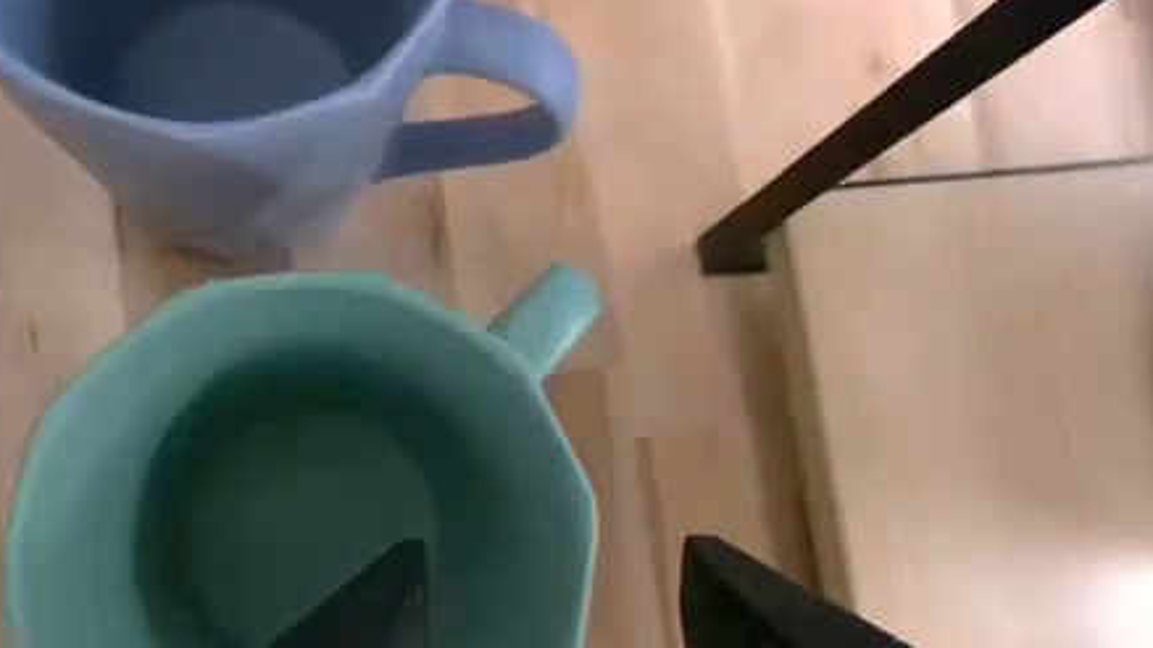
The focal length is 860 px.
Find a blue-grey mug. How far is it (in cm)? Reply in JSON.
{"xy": [243, 72], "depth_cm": 22.6}
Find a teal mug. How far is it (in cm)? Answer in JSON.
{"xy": [293, 522], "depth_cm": 20.5}
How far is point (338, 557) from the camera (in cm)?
20.6
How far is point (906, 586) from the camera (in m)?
0.205
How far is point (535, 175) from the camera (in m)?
0.245
